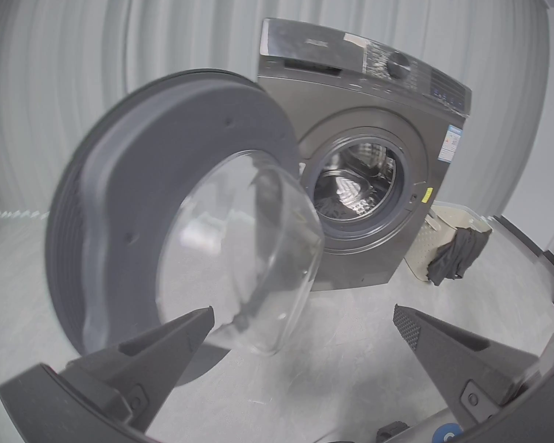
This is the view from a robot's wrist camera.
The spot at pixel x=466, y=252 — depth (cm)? 60.1 centimetres
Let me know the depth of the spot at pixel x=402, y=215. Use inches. 21.7 inches
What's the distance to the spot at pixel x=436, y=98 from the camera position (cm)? 32.0 centimetres
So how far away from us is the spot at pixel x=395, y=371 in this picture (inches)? 18.8 inches
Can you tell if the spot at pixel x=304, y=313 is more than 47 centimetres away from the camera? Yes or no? Yes
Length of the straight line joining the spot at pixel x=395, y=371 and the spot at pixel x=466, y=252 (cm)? 59.8 centimetres
